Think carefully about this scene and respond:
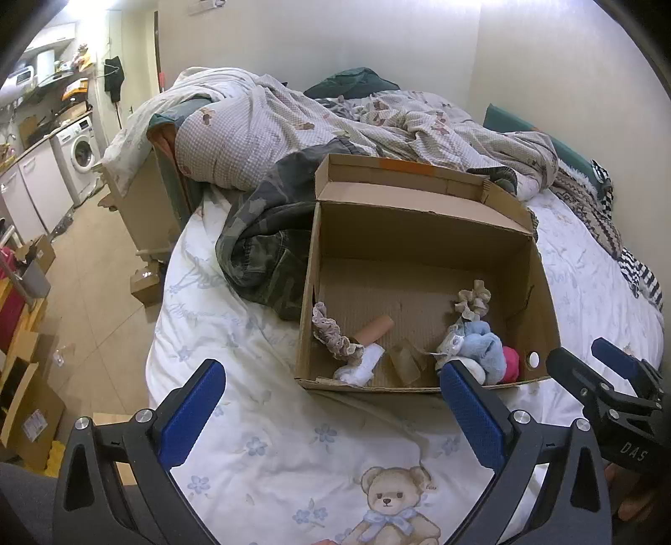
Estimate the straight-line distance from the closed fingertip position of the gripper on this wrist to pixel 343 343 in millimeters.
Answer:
122

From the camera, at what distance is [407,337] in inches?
11.84

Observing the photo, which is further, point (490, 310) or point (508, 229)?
point (490, 310)

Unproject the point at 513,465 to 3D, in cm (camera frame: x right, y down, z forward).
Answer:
(4.7, 4.7, 4.2)

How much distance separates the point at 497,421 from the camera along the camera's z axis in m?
0.061

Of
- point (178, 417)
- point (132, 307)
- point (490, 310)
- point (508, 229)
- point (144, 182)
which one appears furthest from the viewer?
point (132, 307)

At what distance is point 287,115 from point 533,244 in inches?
23.75

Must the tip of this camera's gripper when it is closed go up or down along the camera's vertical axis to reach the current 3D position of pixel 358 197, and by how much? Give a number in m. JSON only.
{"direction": "up", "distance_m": 0.138}

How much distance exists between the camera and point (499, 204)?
34.5 centimetres

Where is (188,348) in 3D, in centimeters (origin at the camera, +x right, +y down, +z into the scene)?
(-18.2, 7.9, 28.2)

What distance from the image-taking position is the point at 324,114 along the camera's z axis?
69.8 cm

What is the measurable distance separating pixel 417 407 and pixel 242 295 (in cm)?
26.1

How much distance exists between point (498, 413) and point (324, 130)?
61.8 cm

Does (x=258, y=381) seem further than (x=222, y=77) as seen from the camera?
No

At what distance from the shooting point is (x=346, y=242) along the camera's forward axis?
32.2 cm

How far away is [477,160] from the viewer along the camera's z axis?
19.29 inches

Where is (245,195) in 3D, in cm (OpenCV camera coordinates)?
(-16.5, -17.1, 45.2)

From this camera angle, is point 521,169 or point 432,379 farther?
point 521,169

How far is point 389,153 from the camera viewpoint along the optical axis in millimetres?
534

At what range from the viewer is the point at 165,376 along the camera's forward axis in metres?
0.252

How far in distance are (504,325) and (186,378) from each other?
42.5 cm

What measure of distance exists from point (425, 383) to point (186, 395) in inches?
10.27

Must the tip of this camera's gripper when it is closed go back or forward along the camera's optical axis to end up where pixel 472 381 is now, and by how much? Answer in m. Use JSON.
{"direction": "back", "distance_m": 0.046}

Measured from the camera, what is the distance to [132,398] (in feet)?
2.086

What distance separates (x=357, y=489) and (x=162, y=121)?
24.94 inches

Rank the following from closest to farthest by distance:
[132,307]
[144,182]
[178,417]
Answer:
[178,417] → [144,182] → [132,307]

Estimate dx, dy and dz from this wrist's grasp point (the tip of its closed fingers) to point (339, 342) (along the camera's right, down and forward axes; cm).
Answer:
(0.7, 2.2, 12.1)
